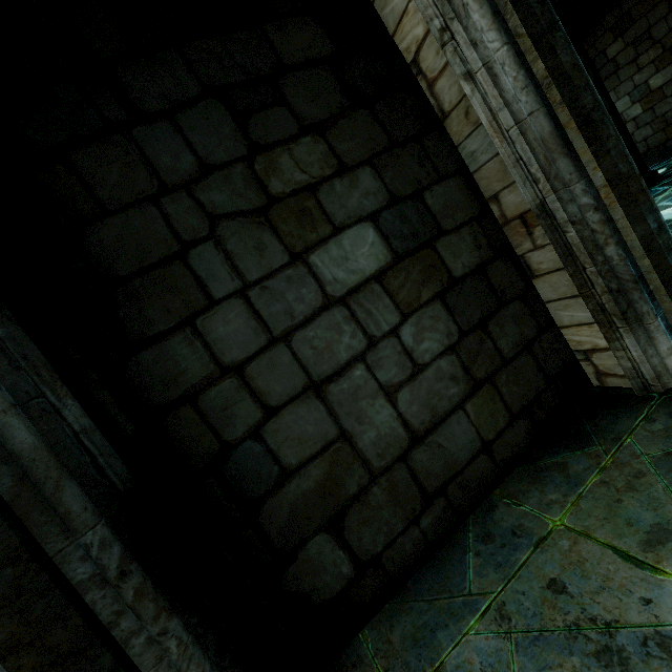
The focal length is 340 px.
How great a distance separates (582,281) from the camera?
230 centimetres

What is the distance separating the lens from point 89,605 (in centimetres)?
117

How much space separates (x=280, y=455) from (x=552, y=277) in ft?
7.69

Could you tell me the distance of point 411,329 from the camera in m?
2.32

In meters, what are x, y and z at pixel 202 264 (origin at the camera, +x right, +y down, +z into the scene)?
(-0.78, -0.42, 1.97)

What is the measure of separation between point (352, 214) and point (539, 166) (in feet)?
4.04

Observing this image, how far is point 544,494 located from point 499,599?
721 millimetres

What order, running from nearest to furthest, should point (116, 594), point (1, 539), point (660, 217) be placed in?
point (1, 539), point (116, 594), point (660, 217)

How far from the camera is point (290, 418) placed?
2023 millimetres

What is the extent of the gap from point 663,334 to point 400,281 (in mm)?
1700

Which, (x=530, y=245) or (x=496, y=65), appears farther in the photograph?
(x=530, y=245)

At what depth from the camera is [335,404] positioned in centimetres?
212

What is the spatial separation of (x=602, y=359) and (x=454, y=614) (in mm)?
2096

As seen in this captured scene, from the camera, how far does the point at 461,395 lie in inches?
94.1

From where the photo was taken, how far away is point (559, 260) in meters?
2.43

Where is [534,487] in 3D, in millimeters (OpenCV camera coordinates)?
(1317, 1005, 2225)

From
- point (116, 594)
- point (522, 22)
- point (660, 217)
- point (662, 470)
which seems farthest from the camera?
point (660, 217)

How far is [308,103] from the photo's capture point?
2.25 meters

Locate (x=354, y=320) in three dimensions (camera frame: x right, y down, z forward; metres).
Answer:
(0.12, -0.10, 2.20)

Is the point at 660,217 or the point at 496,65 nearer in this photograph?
the point at 496,65

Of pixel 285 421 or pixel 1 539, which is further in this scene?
pixel 285 421

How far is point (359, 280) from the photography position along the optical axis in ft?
7.38

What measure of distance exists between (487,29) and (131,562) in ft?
10.5
